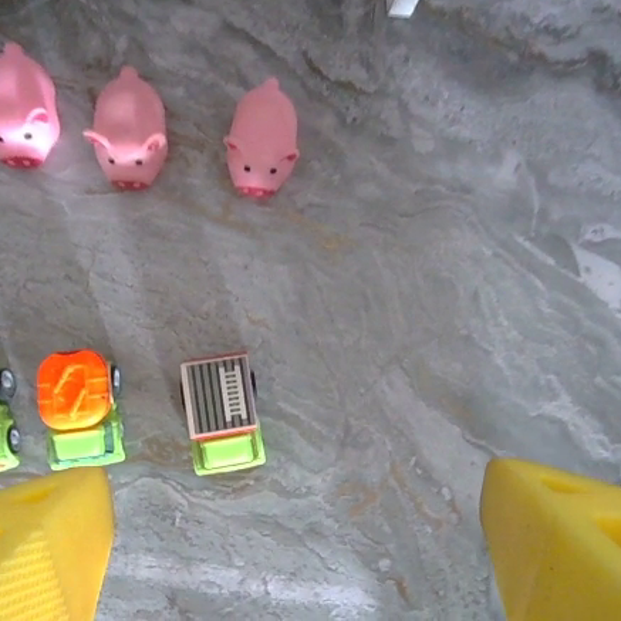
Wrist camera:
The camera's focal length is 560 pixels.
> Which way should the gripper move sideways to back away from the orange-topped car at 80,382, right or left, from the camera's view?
right
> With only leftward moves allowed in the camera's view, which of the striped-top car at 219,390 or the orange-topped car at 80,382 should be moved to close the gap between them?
the striped-top car
